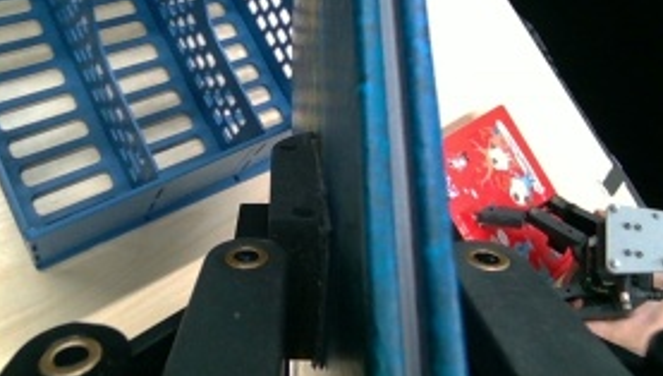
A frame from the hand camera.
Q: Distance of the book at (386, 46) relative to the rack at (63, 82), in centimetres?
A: approximately 40.3 cm
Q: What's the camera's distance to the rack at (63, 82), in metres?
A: approximately 0.400 m
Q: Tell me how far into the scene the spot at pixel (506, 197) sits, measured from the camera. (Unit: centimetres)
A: approximately 53.2 cm
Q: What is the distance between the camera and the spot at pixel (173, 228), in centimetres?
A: approximately 41.1 cm
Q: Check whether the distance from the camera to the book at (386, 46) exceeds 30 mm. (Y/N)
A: Y
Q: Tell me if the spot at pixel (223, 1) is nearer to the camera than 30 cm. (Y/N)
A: N
